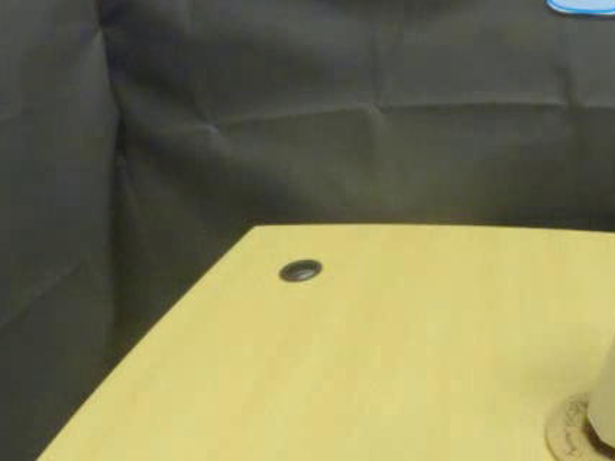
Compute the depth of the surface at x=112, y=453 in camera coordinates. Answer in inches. 13.1 inches
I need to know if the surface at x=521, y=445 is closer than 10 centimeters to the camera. no
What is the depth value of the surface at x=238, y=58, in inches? 31.9 inches
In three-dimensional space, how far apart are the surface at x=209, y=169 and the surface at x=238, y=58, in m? 0.250 meters
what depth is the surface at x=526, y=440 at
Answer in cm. 27.6 centimeters
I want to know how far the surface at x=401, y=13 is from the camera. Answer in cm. 68.5 centimeters
